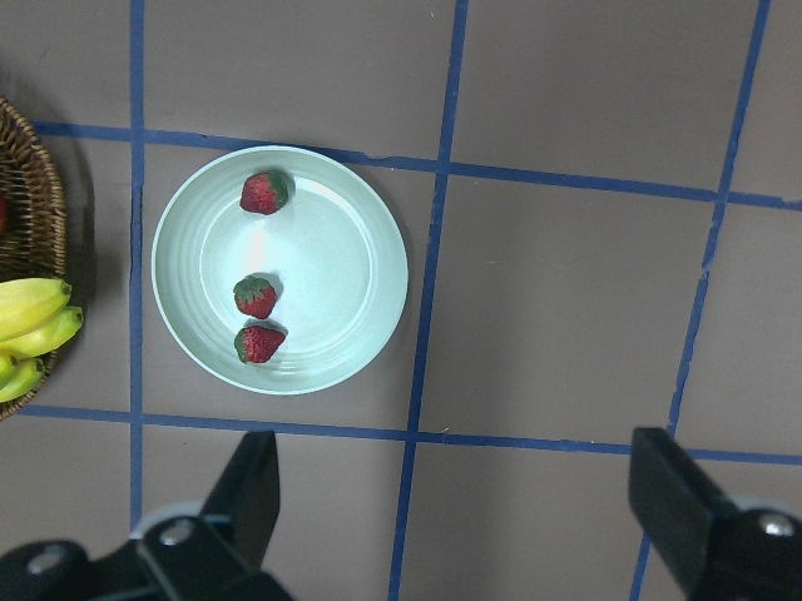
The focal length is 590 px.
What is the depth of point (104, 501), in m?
0.517
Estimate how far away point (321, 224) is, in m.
0.467
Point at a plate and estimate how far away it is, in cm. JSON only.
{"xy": [340, 269], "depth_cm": 47.6}
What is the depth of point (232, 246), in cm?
46.5
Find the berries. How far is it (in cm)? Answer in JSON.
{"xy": [256, 296], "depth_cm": 45.8}
